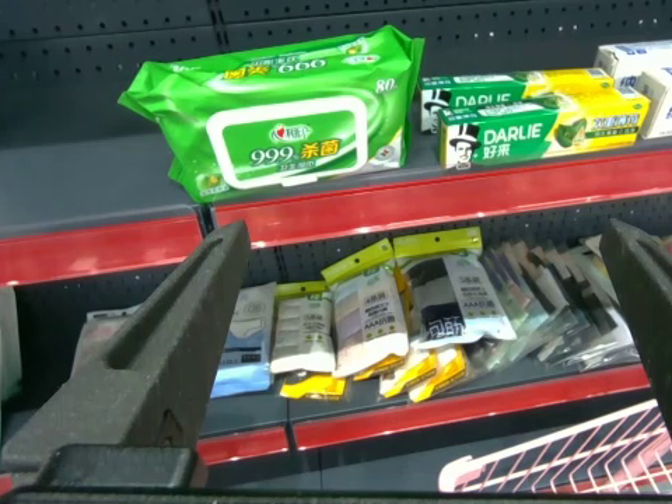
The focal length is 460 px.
[request] Let me know whether the green wipes pack exceeds 6 cm in width.
[reply] yes
[request] Longest visible extent of the green wipes pack (centimeters)? Answer in a sentence.
[reply] The true length of the green wipes pack, not its pixel size, is 19.0 cm.
[request] Please tell me the depth of the green wipes pack as seen from the camera. Use centimeters. Answer in a sentence.
[reply] The estimated depth of the green wipes pack from the camera is 33.9 cm.
